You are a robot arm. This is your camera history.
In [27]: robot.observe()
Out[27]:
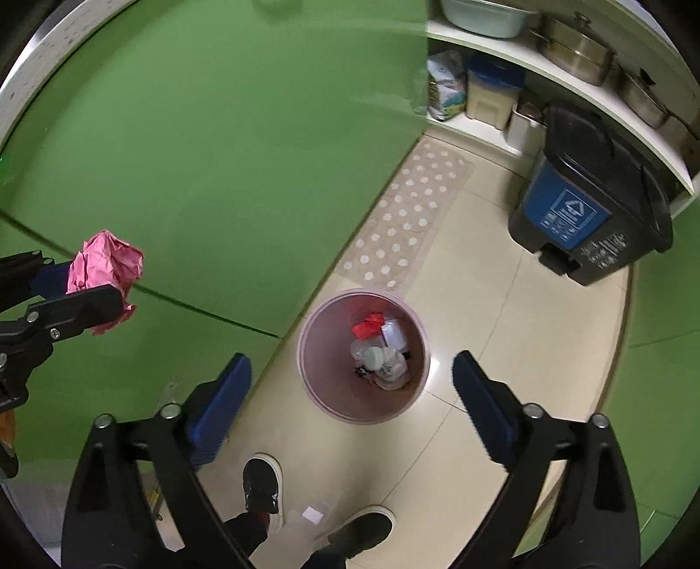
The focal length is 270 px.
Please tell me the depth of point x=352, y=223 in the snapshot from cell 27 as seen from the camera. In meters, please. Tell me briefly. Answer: Depth: 0.694 meters.
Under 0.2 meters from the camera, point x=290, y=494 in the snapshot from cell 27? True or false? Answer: false
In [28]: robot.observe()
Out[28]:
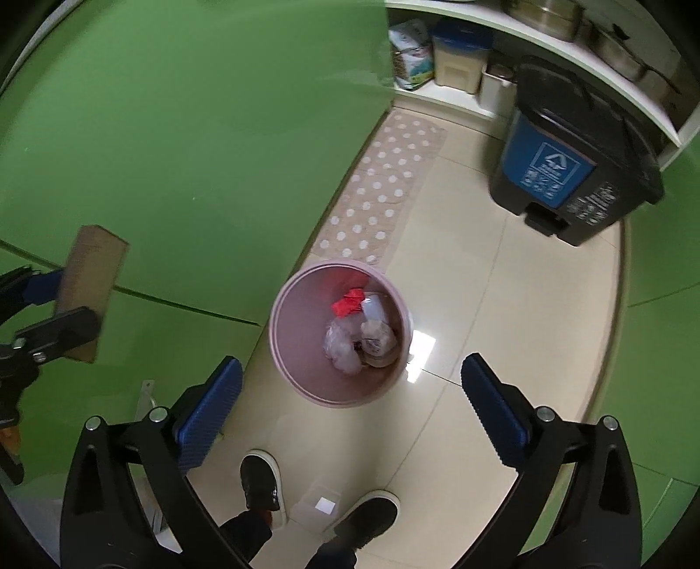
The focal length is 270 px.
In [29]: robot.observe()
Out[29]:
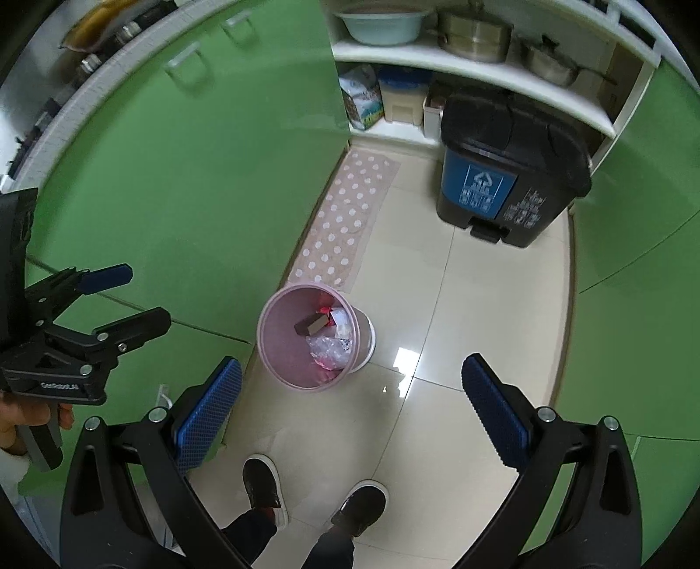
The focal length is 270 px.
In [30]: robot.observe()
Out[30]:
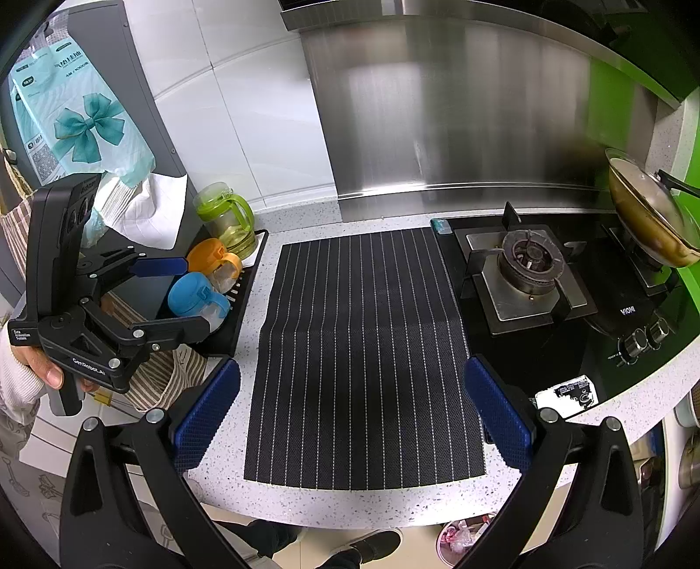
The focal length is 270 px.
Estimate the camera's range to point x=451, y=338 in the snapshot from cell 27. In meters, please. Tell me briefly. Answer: 0.646 meters.
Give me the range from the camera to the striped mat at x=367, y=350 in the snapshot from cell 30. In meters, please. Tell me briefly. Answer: Depth: 0.365 meters.
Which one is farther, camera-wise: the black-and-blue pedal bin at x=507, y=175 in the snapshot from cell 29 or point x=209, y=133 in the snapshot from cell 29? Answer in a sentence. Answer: The more distant is the black-and-blue pedal bin at x=507, y=175 in the snapshot from cell 29.
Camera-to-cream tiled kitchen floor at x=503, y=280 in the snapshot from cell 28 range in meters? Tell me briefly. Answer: Roughly 0.616 meters.
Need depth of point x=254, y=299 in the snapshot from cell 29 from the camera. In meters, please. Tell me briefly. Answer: 0.684 meters, roughly.
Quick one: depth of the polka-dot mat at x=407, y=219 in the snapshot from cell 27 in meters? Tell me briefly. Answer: Maybe 0.769 meters.
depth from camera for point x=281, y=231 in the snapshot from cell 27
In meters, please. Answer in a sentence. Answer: Its depth is about 0.446 meters.
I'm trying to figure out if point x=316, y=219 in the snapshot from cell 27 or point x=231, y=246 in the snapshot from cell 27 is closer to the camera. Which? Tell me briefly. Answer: Point x=231, y=246 in the snapshot from cell 27.
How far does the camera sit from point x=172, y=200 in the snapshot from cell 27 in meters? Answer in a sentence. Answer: Its depth is about 0.231 meters.
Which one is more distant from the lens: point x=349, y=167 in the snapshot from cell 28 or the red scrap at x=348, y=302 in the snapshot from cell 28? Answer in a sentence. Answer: Point x=349, y=167 in the snapshot from cell 28 is deeper.
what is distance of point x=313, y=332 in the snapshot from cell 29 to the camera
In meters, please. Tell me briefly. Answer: Roughly 0.653 meters.
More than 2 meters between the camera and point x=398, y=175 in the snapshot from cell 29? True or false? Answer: false
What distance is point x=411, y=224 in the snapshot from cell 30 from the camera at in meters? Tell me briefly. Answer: Depth: 0.520 meters.
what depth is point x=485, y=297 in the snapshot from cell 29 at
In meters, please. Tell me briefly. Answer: Roughly 0.743 meters.
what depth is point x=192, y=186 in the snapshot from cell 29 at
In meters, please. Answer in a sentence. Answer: Point x=192, y=186 in the snapshot from cell 29 sits about 0.376 meters away.
